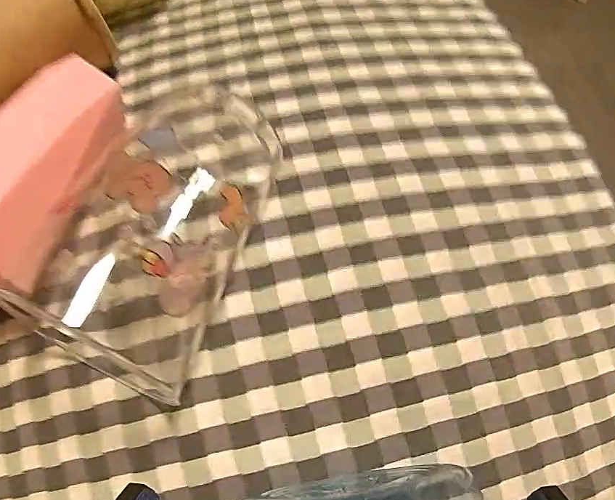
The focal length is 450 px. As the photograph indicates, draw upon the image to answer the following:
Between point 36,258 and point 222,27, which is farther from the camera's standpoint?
point 222,27

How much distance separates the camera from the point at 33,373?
15.7 centimetres

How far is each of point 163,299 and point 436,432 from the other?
116mm

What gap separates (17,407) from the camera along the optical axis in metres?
0.151

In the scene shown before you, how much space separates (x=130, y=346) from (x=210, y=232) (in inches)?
2.19

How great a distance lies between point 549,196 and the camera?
0.191 m

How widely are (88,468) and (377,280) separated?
13.5 centimetres

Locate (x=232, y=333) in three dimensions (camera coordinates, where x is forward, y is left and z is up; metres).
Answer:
(0.164, 0.028, -0.030)

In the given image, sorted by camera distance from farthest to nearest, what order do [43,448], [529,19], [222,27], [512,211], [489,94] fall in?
[529,19], [222,27], [489,94], [512,211], [43,448]

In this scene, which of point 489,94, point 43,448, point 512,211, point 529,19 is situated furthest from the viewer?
point 529,19

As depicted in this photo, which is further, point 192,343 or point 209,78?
point 209,78

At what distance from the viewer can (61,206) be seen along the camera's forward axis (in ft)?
0.526

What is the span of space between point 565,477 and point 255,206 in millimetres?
168

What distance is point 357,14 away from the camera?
9.83 inches

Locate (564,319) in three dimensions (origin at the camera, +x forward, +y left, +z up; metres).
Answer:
(0.164, -0.107, -0.024)

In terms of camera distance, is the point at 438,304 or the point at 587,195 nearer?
the point at 438,304

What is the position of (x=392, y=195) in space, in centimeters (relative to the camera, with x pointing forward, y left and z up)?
(18.9, -3.6, 2.4)

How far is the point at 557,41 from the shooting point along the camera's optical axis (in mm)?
1058

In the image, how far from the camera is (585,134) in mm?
889

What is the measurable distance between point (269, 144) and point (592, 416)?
0.183 meters

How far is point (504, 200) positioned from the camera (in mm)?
189

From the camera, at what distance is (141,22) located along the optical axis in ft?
0.836

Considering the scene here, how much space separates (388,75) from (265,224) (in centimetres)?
10.9
